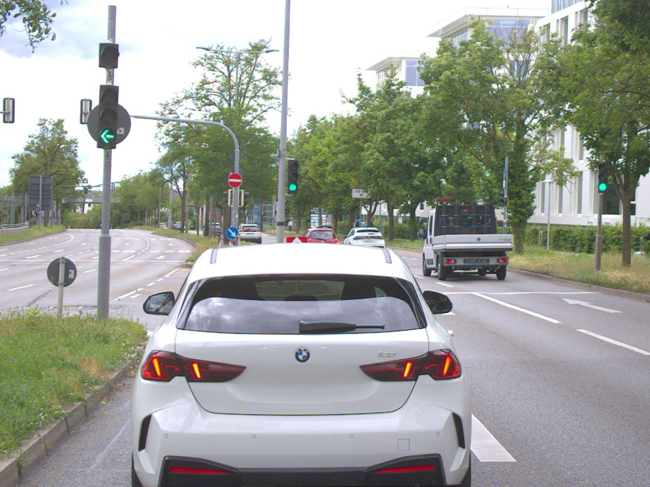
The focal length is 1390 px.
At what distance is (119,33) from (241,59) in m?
55.6

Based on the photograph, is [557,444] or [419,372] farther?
[557,444]

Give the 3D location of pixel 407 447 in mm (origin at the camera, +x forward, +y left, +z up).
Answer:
(6531, -385, -954)

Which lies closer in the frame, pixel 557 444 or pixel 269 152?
pixel 557 444

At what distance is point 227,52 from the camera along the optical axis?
247 feet

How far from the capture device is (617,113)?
34045 millimetres

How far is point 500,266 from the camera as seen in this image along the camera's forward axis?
4042 cm

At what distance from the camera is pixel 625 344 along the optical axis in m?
19.2

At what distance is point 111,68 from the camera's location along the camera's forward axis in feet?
61.4

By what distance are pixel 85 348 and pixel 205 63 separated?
61.2 m

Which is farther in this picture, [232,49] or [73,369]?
[232,49]

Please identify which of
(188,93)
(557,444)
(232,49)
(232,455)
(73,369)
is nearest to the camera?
(232,455)

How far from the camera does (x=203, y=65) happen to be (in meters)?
75.0

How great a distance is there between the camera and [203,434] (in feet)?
21.4

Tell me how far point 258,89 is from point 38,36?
201 ft

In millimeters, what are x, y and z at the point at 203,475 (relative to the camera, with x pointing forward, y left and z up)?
(6572, 571, -1086)

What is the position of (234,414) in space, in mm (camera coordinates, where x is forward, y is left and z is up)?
(6579, 428, -804)

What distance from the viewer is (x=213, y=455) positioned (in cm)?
654

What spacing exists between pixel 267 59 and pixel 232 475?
6944cm

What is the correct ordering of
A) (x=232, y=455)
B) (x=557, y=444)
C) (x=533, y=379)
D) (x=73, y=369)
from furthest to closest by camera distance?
1. (x=533, y=379)
2. (x=73, y=369)
3. (x=557, y=444)
4. (x=232, y=455)

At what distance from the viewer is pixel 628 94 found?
35004 mm

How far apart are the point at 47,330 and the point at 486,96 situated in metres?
43.8

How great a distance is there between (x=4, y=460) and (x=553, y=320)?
650 inches
